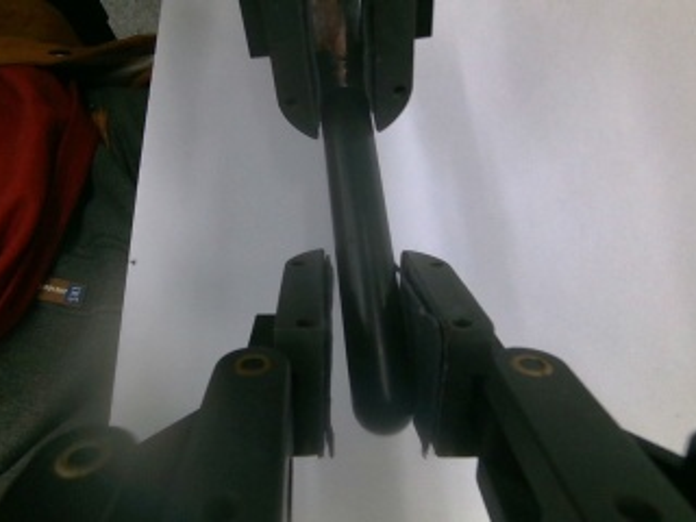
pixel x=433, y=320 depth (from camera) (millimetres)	73
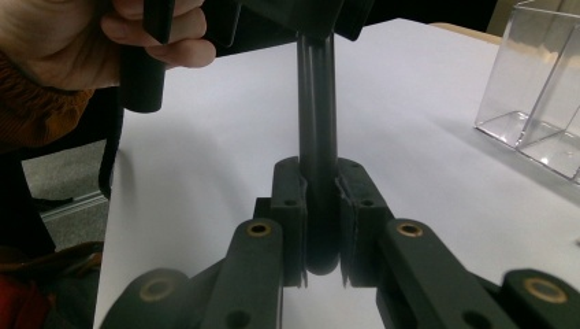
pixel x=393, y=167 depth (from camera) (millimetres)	236
